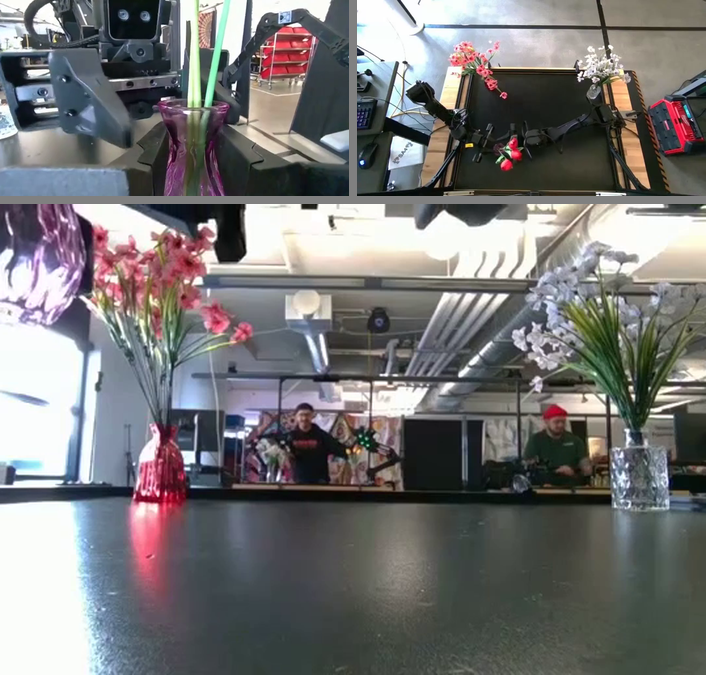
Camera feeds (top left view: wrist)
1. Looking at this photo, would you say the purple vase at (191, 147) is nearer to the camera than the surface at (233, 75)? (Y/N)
Y.
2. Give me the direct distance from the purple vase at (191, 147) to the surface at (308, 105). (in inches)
Roughly 100.3 inches in a straight line.
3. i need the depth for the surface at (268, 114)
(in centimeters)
294.7 centimeters or so.
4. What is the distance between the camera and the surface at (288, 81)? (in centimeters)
Approximately 479.8 centimeters.
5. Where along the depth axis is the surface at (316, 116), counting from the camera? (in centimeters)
I'd estimate 200.1 centimeters.
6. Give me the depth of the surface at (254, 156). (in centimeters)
Its depth is about 6.4 centimeters.
